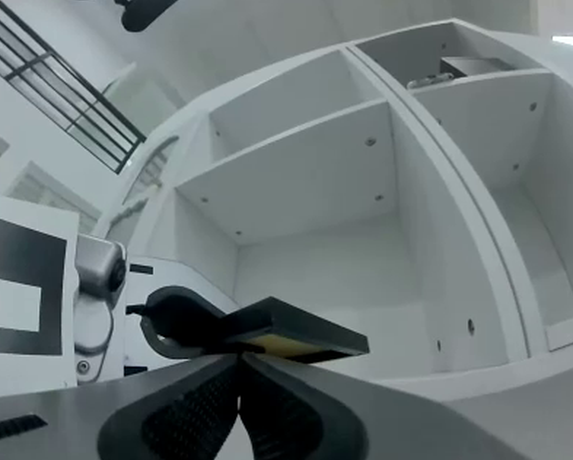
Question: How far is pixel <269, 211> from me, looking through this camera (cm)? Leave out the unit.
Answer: 46.3

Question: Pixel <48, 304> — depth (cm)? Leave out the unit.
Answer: 5.2

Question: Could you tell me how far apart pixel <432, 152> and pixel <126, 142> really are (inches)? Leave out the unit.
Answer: 127.9

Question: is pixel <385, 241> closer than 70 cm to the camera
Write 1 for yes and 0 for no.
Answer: 1

